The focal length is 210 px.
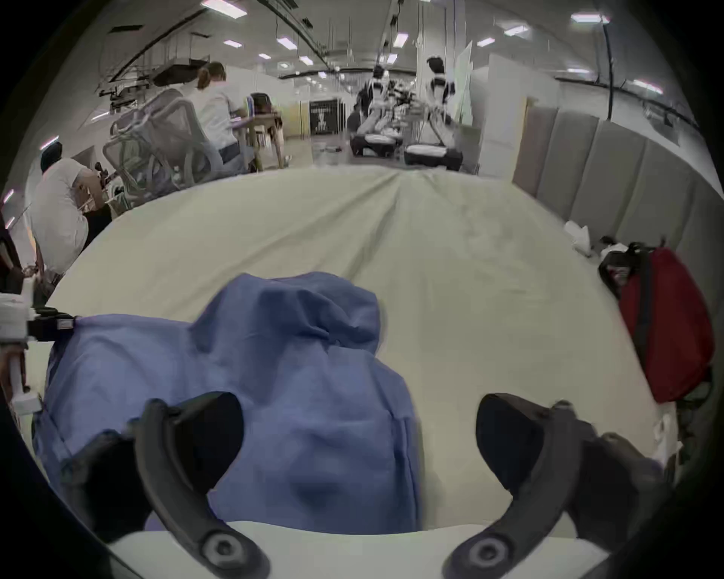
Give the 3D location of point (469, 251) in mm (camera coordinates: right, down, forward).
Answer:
(157, -55, 286)

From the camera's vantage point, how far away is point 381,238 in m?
0.304

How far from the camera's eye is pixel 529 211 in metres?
0.434

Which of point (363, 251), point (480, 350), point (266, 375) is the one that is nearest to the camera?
point (266, 375)

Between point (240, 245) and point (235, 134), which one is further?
point (235, 134)

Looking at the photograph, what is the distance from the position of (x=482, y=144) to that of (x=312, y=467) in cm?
304.5

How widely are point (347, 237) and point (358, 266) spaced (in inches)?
2.76

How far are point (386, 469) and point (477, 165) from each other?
3038 millimetres

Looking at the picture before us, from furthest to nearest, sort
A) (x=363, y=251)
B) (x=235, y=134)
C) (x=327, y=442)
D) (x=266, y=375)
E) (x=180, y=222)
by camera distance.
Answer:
1. (x=235, y=134)
2. (x=180, y=222)
3. (x=363, y=251)
4. (x=266, y=375)
5. (x=327, y=442)

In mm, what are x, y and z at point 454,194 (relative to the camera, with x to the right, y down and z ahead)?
(230, -237, 467)

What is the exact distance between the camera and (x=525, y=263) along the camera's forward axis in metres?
0.272

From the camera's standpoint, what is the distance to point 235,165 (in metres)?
1.081

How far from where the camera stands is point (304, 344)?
169mm

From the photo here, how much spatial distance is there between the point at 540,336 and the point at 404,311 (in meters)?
0.162

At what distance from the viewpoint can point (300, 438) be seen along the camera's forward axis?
0.113 metres

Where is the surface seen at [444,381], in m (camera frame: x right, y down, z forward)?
(0.067, 0.075, 0.157)

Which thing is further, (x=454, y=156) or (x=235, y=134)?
(x=454, y=156)

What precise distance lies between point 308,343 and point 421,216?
0.300m

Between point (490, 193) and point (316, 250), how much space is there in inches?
20.78

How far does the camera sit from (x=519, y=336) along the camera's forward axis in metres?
0.183

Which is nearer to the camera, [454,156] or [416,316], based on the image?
[416,316]

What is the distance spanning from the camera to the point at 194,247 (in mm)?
304

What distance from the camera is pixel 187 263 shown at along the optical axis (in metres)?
0.269
